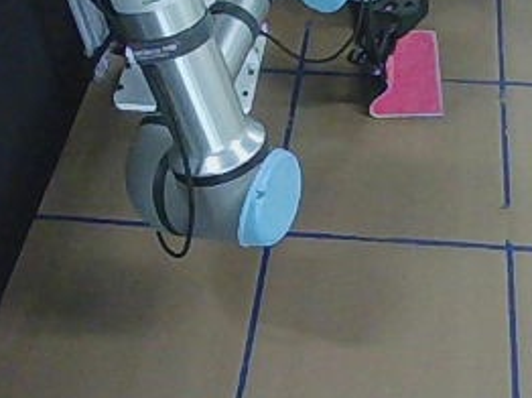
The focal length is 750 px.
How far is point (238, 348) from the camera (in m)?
1.131
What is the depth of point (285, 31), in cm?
155.4
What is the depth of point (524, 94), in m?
1.446
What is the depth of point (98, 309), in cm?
116.8
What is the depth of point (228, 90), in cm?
79.8
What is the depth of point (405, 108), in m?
1.418
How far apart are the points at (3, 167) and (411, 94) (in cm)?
75.8
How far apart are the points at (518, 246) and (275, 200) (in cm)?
51.8
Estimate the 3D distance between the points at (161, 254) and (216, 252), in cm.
8.8
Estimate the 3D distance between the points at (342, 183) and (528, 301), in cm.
38.4
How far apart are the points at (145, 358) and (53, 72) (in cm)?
73.4
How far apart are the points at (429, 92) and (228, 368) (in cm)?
67.4
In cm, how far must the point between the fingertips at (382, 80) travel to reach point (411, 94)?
10.6
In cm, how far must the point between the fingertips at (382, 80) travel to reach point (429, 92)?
13.2
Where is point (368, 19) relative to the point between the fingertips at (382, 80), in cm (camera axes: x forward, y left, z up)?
-14.4, 2.6, 6.4
